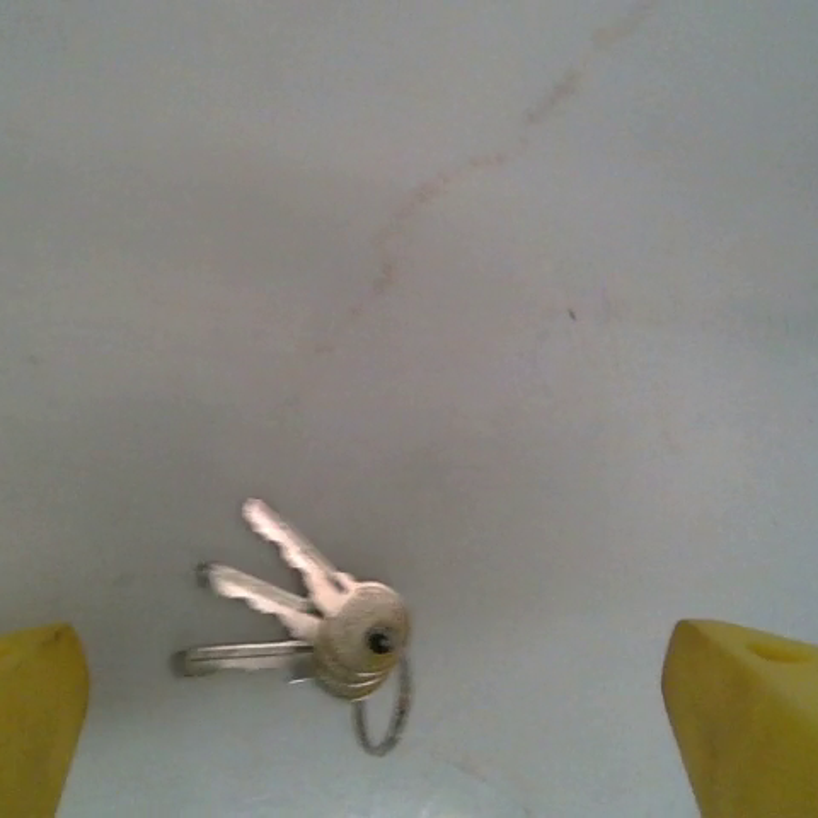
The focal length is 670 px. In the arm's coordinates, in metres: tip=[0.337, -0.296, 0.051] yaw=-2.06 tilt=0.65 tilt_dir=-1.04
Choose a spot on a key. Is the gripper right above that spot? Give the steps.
Key: pixel (358, 634)
Going straight down, the gripper lands at: (310, 614)
Error right in the picture ≈ 0.009 m
Error up in the picture ≈ -0.004 m
Picture right, in the arm's axes = (cos(yaw), sin(yaw)) = (cos(-2.06), sin(-2.06)) = (-0.470, -0.883)
Picture up, in the arm's axes = (-sin(yaw), cos(yaw)) = (0.883, -0.470)
Move = error right × picture right + error up × picture up = 0.009 × (-0.470, -0.883) + (-0.004) × (0.883, -0.470) = (-0.008, -0.006) m
Target = tip + move = (0.337, -0.296) + (-0.008, -0.006) = (0.329, -0.302) m
Distance to move = √((-0.008)² + (-0.006)²) = 0.010 m
Lined up (within 0.02 m)? 0.010 < 0.02, so yes
